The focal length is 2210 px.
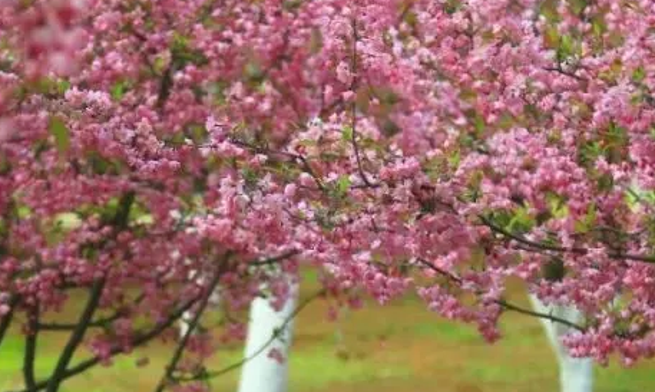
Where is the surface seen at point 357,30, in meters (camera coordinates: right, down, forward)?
(0.11, -0.62, 8.42)

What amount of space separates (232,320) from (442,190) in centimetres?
305

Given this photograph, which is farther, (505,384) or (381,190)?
(505,384)

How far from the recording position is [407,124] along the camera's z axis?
8.28 m

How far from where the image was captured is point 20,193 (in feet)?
28.1

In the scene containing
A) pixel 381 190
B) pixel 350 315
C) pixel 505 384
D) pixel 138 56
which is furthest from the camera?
pixel 350 315

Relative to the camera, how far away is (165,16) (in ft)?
29.0

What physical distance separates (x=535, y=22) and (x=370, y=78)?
2.18 ft

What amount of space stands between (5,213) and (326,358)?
18.7 metres

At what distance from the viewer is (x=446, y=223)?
7.42 meters

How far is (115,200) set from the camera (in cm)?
894

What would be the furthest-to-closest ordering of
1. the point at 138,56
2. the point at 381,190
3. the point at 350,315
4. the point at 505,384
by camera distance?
the point at 350,315 → the point at 505,384 → the point at 138,56 → the point at 381,190

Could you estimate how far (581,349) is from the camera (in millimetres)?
7417

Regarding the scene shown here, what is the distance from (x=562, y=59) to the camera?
7863mm

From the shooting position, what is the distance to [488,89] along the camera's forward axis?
806 centimetres

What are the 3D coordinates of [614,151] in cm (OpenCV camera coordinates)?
(97, -15, 748)

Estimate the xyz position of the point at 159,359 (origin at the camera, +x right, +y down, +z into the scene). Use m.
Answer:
(-2.11, 2.05, 27.77)

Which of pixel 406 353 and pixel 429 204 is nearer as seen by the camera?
pixel 429 204

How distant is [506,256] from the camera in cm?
754

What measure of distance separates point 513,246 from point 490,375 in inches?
718

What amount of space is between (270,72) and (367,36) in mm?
704

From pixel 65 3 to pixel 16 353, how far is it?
955 inches
